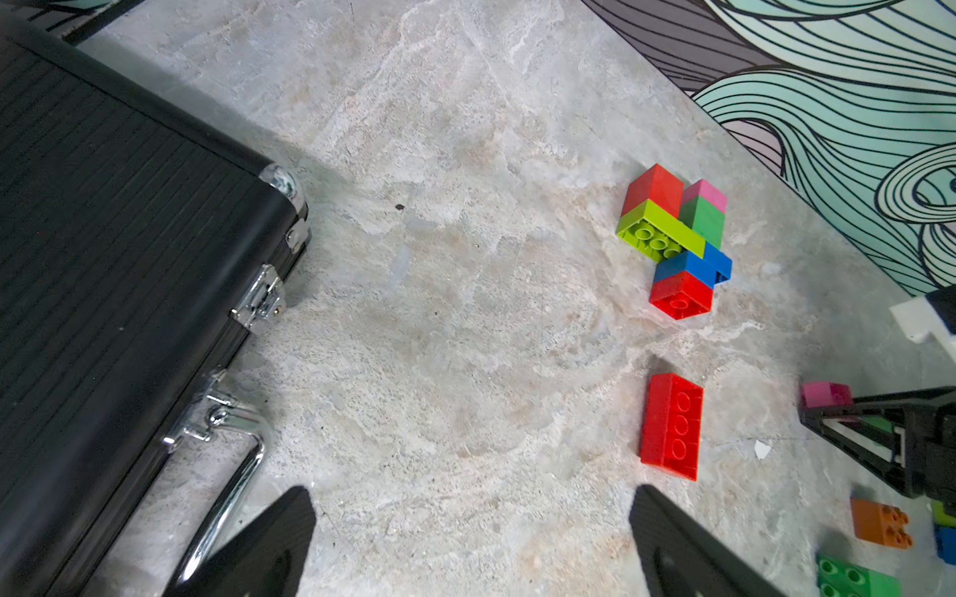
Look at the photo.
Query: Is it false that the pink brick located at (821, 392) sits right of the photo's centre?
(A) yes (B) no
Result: B
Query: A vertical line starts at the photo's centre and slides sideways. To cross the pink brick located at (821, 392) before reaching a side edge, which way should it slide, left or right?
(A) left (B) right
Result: B
